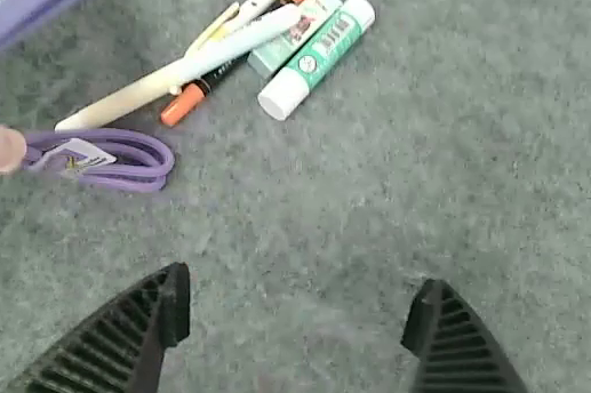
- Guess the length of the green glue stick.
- Around 3.3 inches
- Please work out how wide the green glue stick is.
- Around 0.8 inches
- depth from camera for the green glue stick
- Around 11.4 inches
